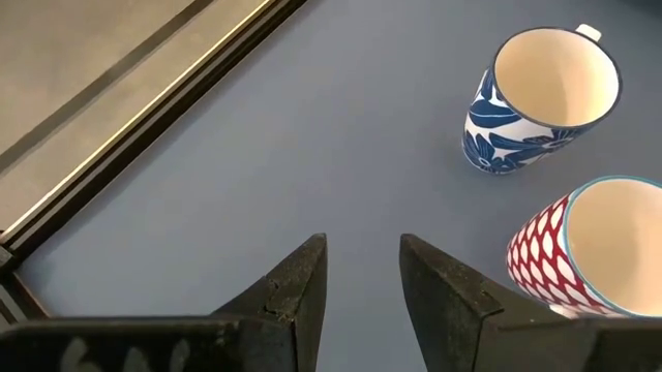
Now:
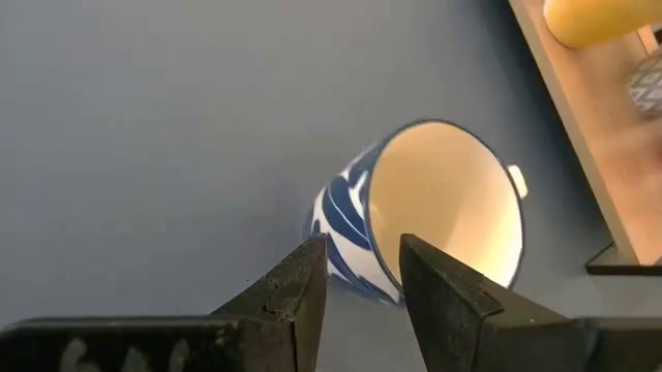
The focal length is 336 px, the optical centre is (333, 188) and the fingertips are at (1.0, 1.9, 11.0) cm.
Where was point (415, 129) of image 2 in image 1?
[511, 43]
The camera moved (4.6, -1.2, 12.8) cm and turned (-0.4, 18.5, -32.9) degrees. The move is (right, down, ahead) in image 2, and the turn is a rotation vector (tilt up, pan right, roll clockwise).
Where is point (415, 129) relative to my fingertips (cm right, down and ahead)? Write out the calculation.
In image 1: (511, 43)
Lens distortion: small, but the point shifts too little to triangulate reliably
Depth ≈ 14.0 cm
Right of the camera = (x − centre x) × depth ÷ focal length = (415 − 333) × 14.0 ÷ 336 = 3.4 cm
Down from the camera = (y − centre y) × depth ÷ focal length = (129 − 188) × 14.0 ÷ 336 = -2.5 cm
Offset = (right, down, depth) − fingertips = (3.4, -2.5, 14.0) − (1.0, 1.9, 11.0) = (2.4, -4.4, 3.0) cm
Between the fingers? no
